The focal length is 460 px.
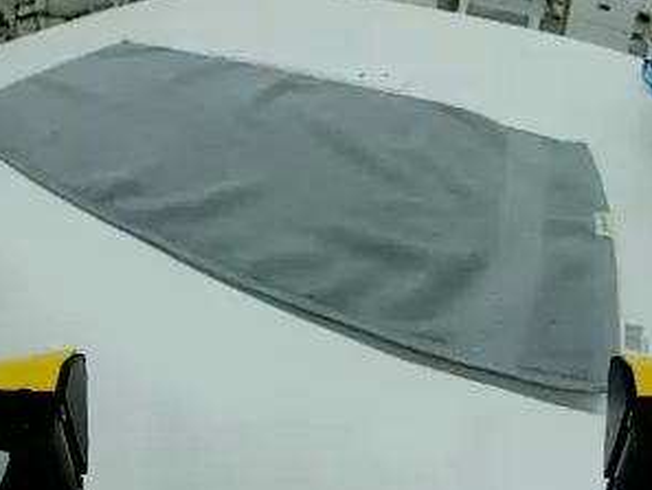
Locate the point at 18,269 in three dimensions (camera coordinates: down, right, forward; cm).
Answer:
(2.7, -21.1, 27.2)

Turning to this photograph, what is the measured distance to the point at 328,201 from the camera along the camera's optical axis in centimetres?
36.1

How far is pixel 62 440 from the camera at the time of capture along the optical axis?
0.071m

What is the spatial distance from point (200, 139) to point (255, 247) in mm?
166

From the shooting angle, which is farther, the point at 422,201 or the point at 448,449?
the point at 422,201

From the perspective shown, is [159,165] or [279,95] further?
[279,95]

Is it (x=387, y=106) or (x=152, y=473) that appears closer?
(x=152, y=473)

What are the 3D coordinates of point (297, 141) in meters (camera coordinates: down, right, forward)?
(-0.097, -0.027, 0.433)

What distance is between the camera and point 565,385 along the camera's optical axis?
231 mm

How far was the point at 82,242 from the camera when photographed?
0.301 metres

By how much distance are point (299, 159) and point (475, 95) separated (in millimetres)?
287

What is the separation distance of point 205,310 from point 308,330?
0.061m

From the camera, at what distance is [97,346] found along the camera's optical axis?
0.238m

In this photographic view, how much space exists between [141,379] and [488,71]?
643 mm

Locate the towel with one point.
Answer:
(310,192)

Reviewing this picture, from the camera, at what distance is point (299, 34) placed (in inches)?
29.45

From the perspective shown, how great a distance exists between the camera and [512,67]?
682mm

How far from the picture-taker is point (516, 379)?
237 millimetres
